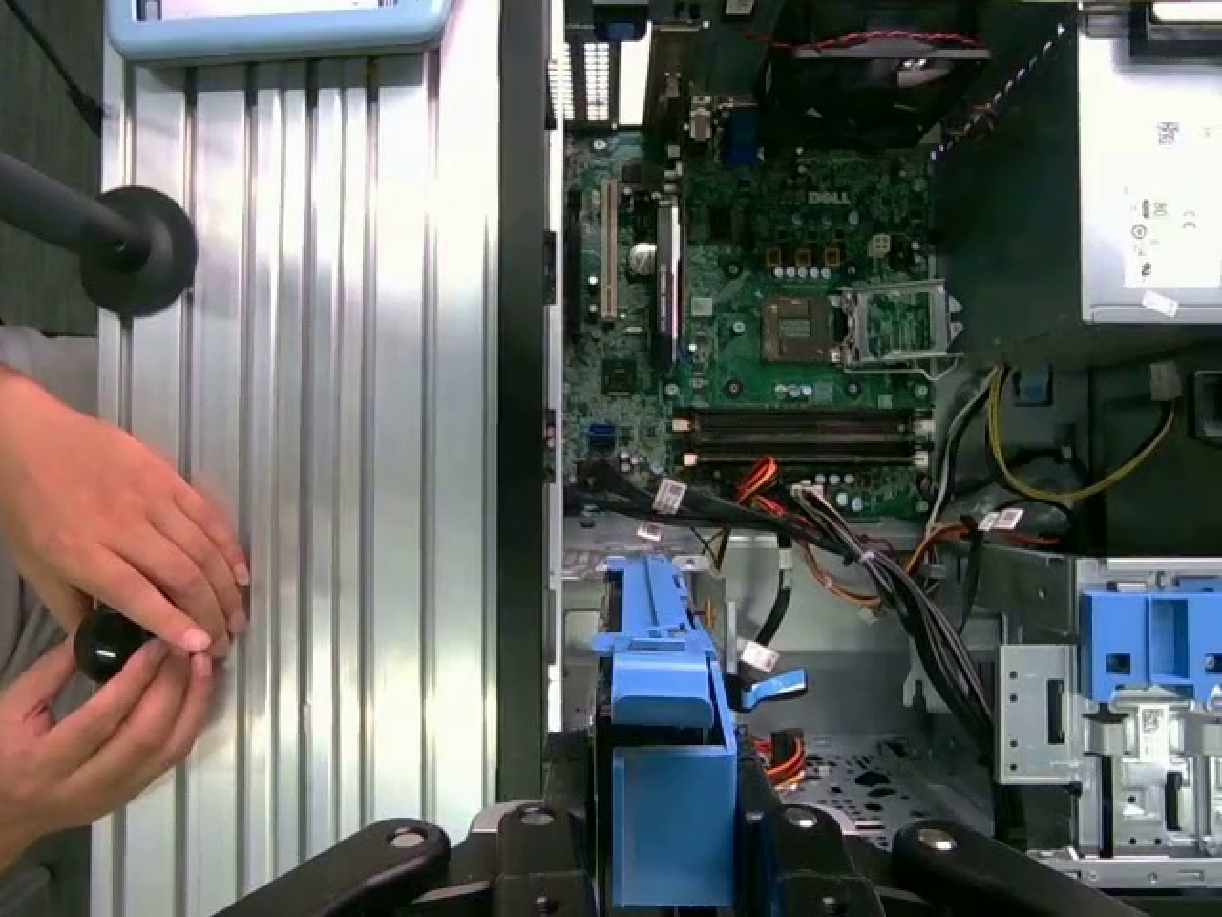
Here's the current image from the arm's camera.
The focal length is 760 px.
Do you know how wide the small black knob at column 105, row 644 is? Measure in meters. No need to be exact.
0.04
Give the depth of the small black knob at column 105, row 644 relative to the camera. Measure in meters. No need to be exact.
0.43
